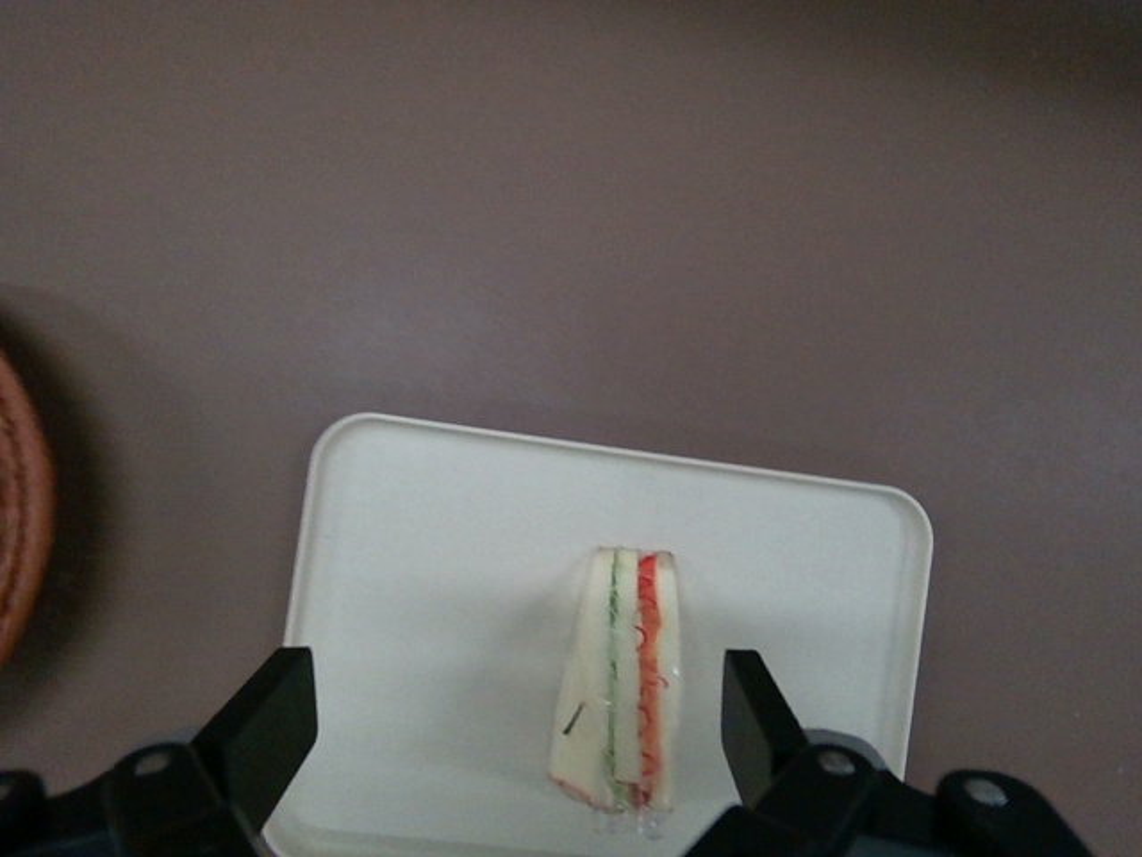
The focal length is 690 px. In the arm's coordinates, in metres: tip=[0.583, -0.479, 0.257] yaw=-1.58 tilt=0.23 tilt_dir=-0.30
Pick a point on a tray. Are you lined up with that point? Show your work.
Tray: pixel (450, 536)
Going straight down, the gripper lands at: (526, 548)
Offset right in the picture ≈ -0.045 m
Offset up in the picture ≈ 0.008 m
Picture right, in the arm's axes = (cos(yaw), sin(yaw)) = (cos(-1.58), sin(-1.58)) = (-0.009, -1.000)
Picture up, in the arm's axes = (-sin(yaw), cos(yaw)) = (1.000, -0.009)
Move = offset right * picture right + offset up * picture up = -0.045 * (-0.009, -1.000) + 0.008 * (1.000, -0.009) = (0.008, 0.045) m
Goal = tip + move = (0.583, -0.479) + (0.008, 0.045) = (0.591, -0.434) m
Distance to move = sqrt(0.008^2 + 0.045^2) = 0.046 m
Lined up (within 0.02 m)? 0.046 >= 0.02, so no
